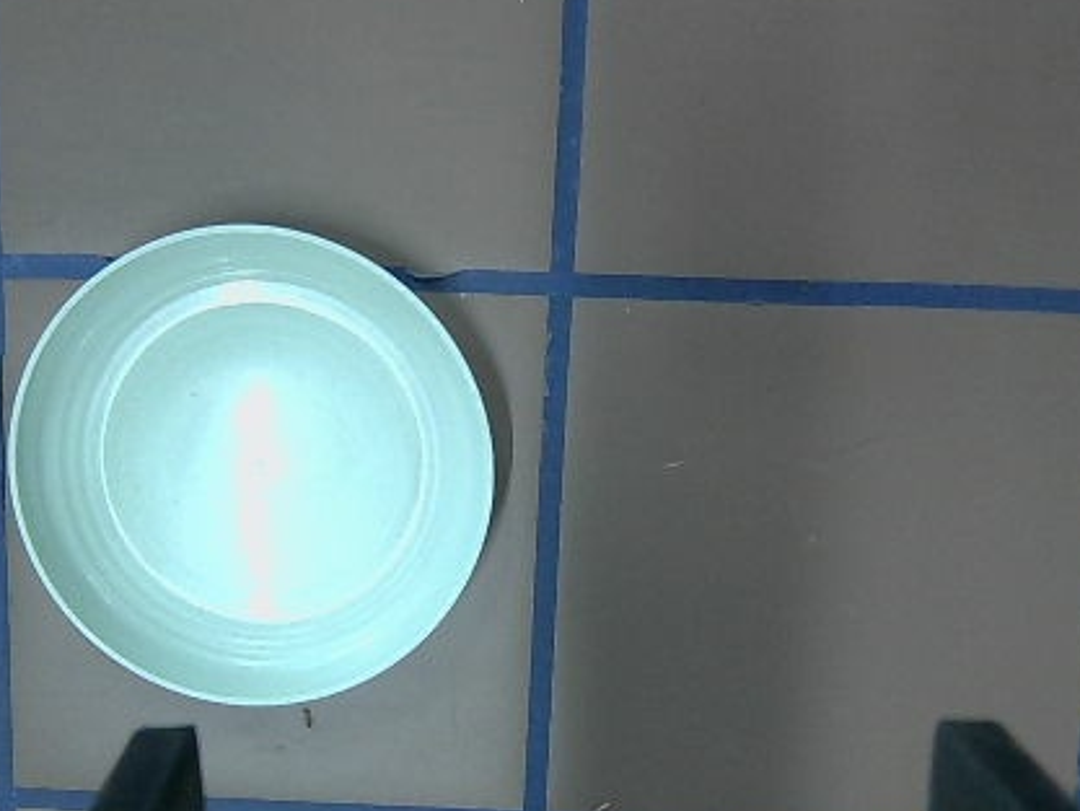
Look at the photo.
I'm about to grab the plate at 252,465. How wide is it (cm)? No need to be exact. 20
